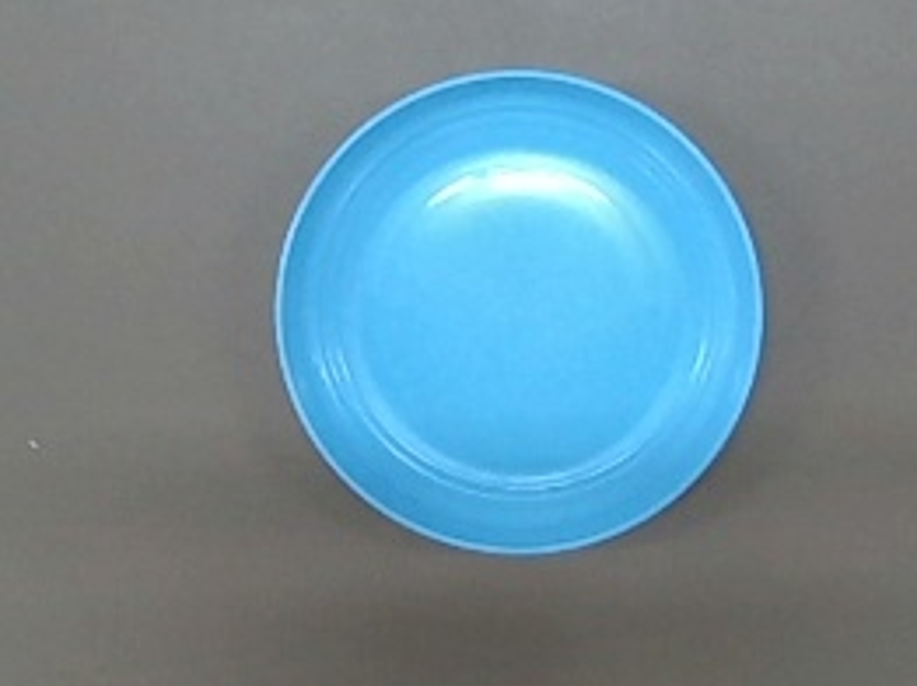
The range from the camera to the blue plate seen at (x=516, y=271) is 0.568m.
For the blue plate seen at (x=516, y=271), the width is 0.197m.
